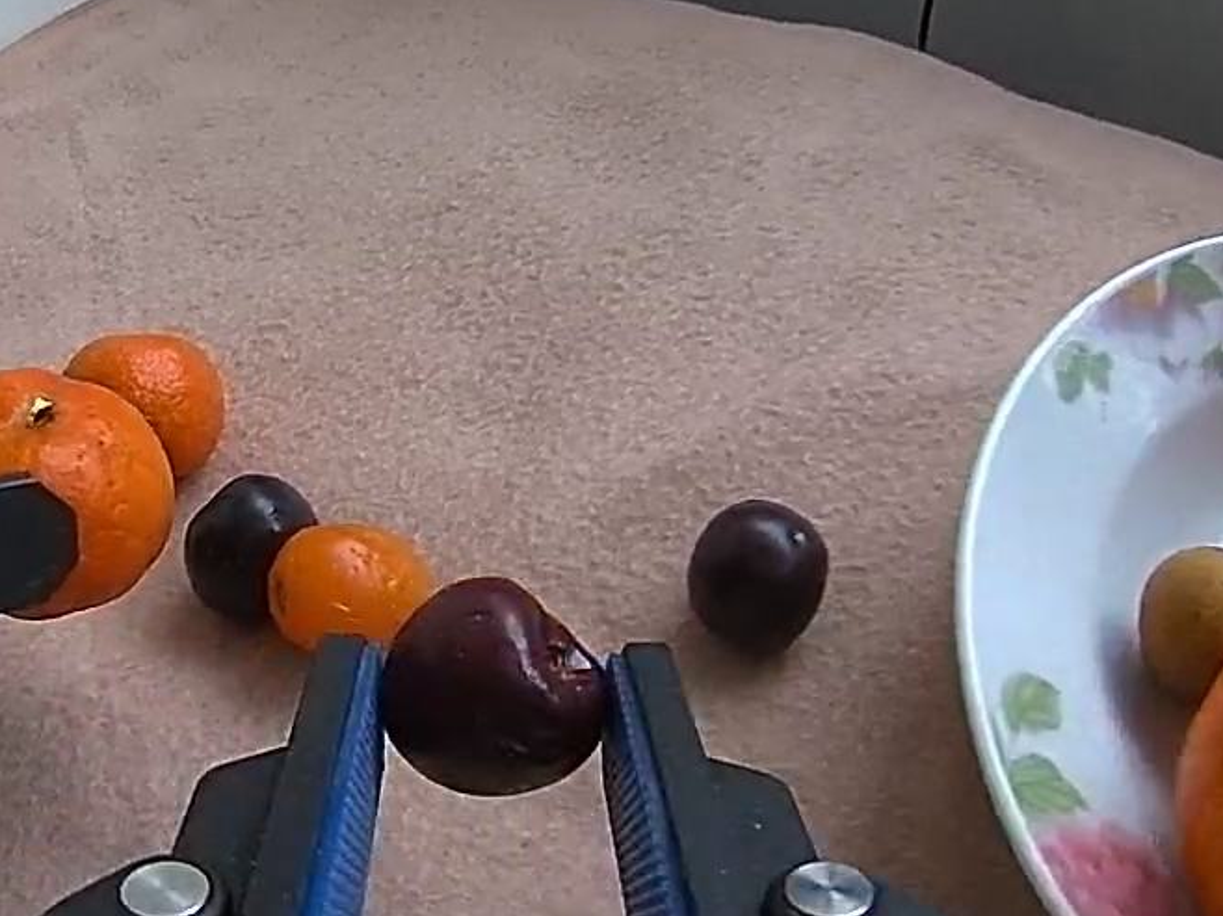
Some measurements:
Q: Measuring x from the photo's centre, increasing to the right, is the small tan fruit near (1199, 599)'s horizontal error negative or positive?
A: positive
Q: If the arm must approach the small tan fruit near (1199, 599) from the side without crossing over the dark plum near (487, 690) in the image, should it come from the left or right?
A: right
